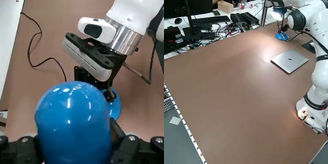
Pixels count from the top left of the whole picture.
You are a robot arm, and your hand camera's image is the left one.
Prompt: How far off is the lampshade at (x=73, y=114) from the fingertips in each gripper direction?
Response: The move is 0 inches left, 1 inch up and 2 inches back.

